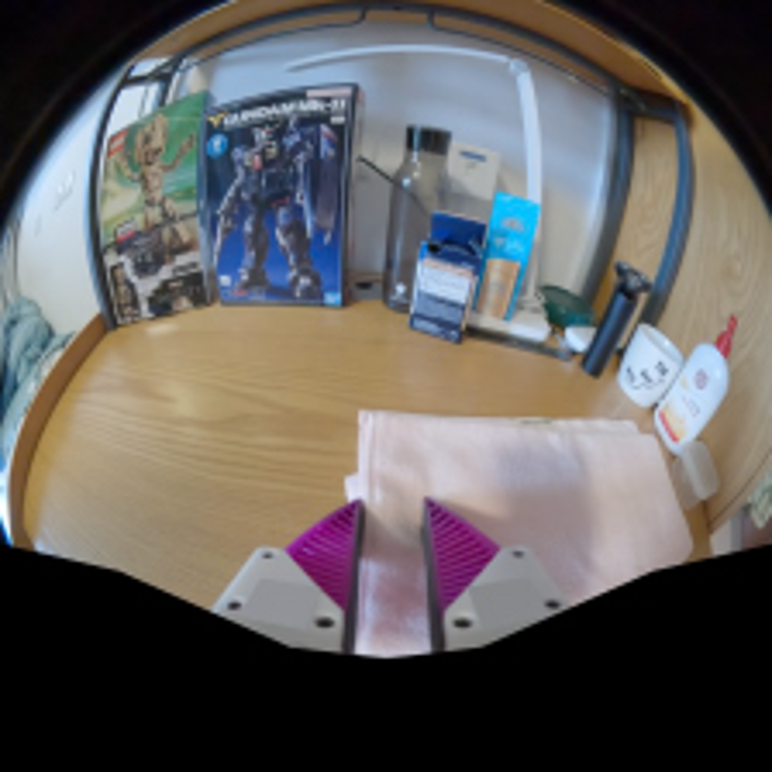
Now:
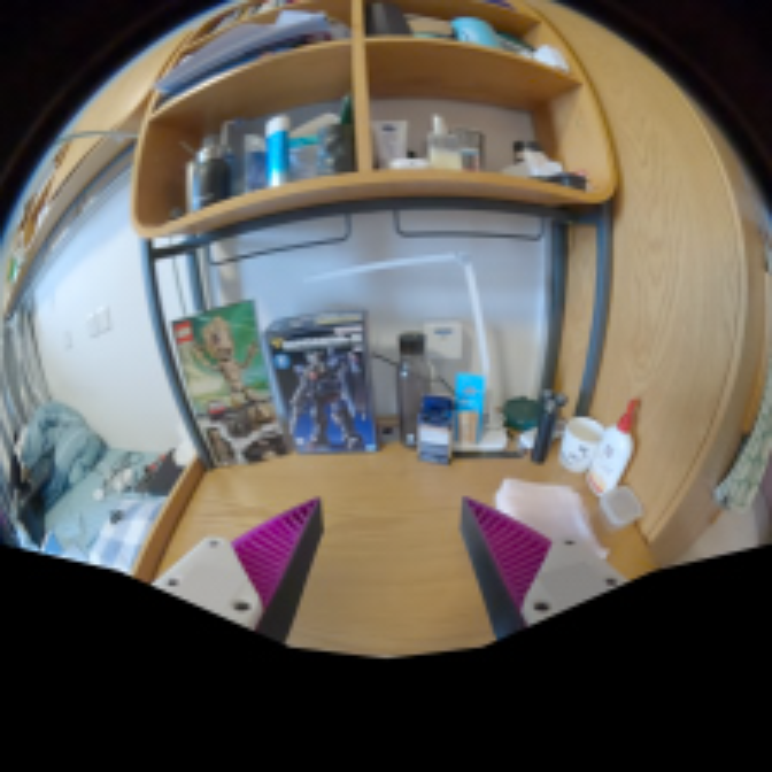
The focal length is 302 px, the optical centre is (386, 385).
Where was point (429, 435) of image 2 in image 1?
[434, 282]
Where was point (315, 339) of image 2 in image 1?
[273, 107]
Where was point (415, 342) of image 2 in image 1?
[432, 135]
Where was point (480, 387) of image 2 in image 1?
[529, 224]
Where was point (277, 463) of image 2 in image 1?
[190, 317]
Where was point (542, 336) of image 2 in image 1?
[596, 218]
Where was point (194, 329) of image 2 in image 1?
[129, 135]
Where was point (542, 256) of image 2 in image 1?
[605, 131]
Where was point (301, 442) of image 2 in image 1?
[227, 283]
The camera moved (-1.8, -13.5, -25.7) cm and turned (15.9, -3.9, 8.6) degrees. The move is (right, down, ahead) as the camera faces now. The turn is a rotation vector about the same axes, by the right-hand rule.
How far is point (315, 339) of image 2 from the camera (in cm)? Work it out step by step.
Match in image 1: (273, 107)
Lens distortion: too large to triangulate
Depth ~ 53.9 cm
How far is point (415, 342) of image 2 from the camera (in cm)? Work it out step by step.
Match in image 1: (432, 135)
Lens distortion: too large to triangulate
Depth ~ 58.0 cm
